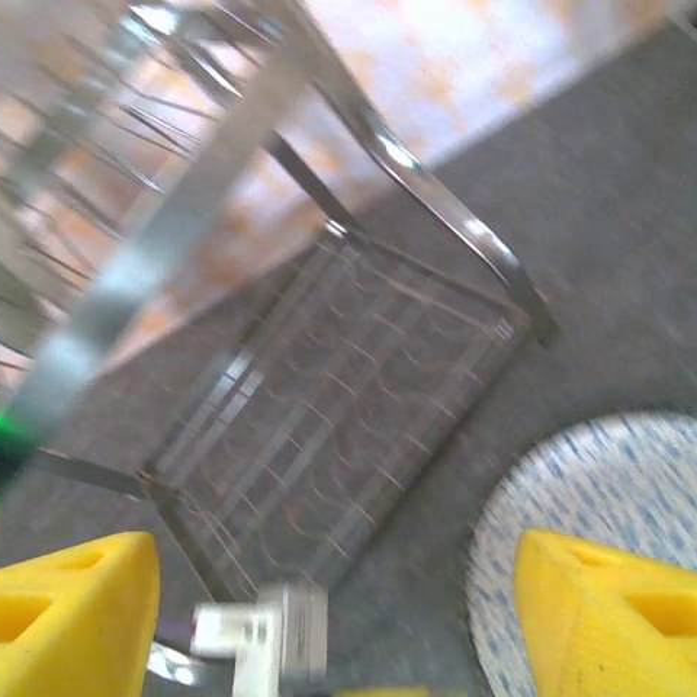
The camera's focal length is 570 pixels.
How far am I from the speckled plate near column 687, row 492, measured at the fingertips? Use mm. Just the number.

393

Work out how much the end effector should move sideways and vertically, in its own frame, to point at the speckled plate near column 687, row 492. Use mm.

right by 246, down by 193

